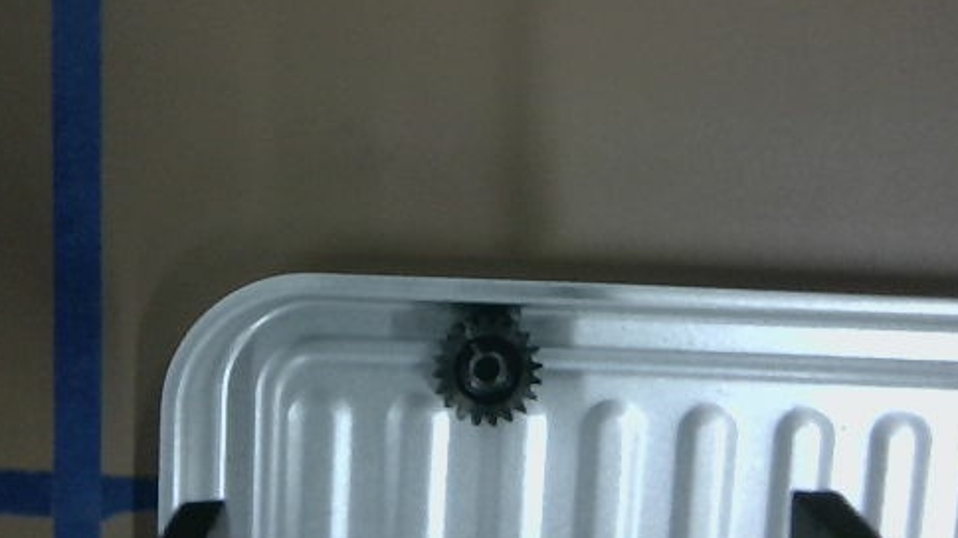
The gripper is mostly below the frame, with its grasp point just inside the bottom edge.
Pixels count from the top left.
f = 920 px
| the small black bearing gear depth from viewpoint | 18.1 centimeters |
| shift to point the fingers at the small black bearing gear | 0.2 centimeters left; 1.9 centimeters up |
